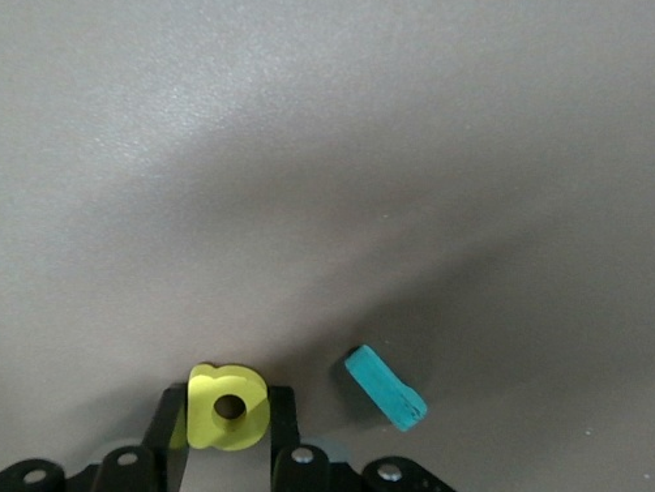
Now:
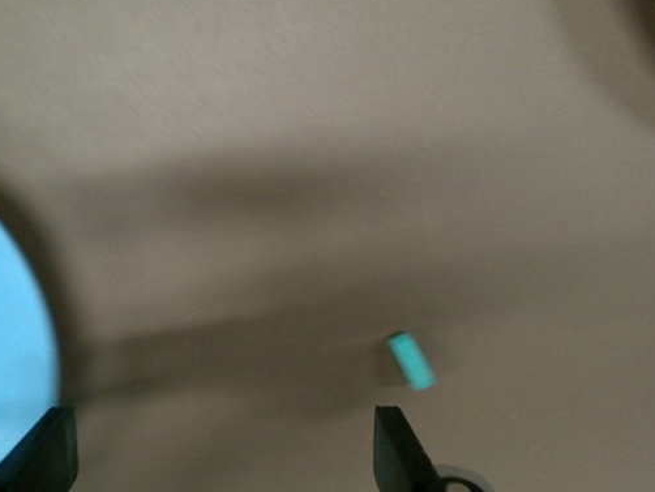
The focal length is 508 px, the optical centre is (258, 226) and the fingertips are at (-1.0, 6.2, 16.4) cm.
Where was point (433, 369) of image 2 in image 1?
[418, 397]
